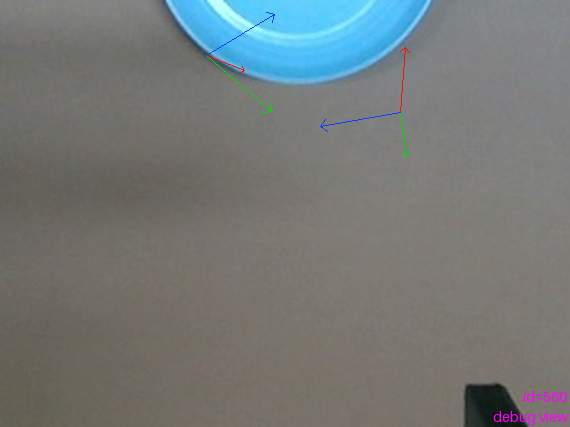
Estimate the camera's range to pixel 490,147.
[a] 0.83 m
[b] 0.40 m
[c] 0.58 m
[c]

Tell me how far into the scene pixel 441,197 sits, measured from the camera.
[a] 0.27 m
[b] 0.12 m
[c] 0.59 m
[c]

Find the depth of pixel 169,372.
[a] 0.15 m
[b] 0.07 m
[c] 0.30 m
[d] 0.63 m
[d]

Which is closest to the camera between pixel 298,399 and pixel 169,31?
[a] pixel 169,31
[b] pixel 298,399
[a]

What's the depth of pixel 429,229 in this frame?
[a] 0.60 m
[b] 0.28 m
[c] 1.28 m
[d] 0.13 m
[a]

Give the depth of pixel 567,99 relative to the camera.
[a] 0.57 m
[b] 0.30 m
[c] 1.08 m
[a]

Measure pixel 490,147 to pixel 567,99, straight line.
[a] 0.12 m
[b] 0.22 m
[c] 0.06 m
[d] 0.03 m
[c]

